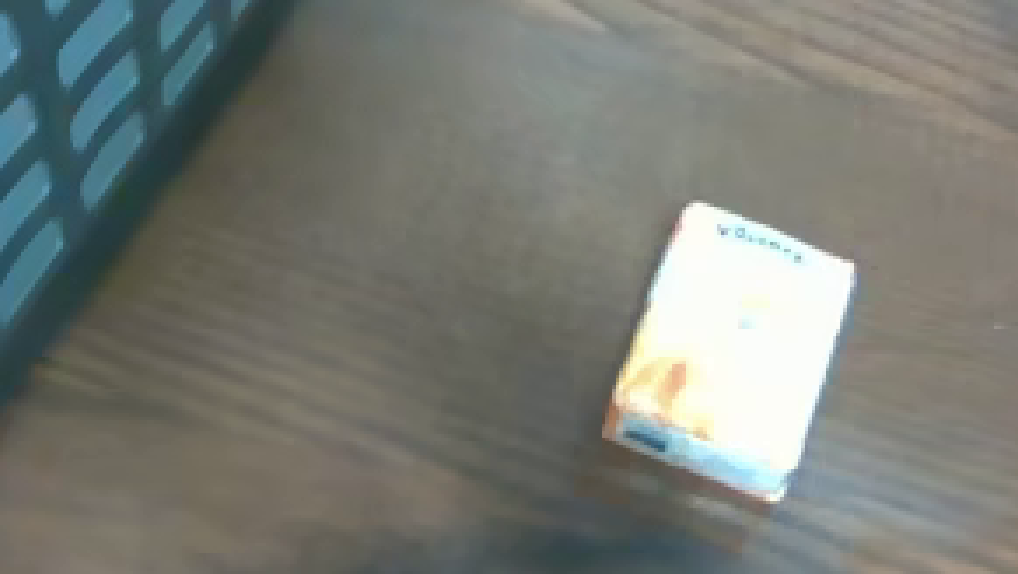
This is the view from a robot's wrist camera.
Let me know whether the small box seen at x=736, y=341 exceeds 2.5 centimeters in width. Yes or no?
Yes.
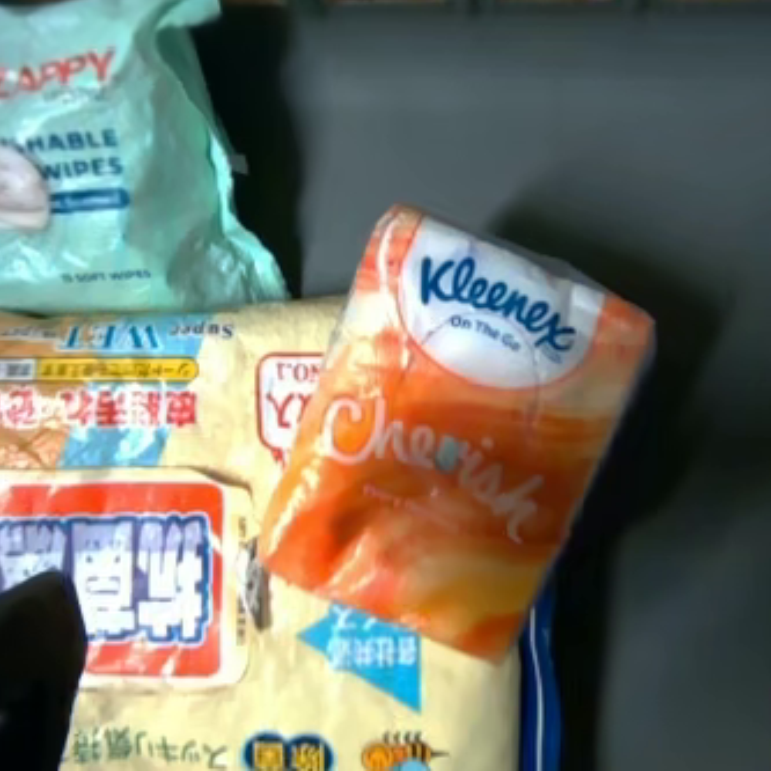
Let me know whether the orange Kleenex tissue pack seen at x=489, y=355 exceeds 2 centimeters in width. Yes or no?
Yes.
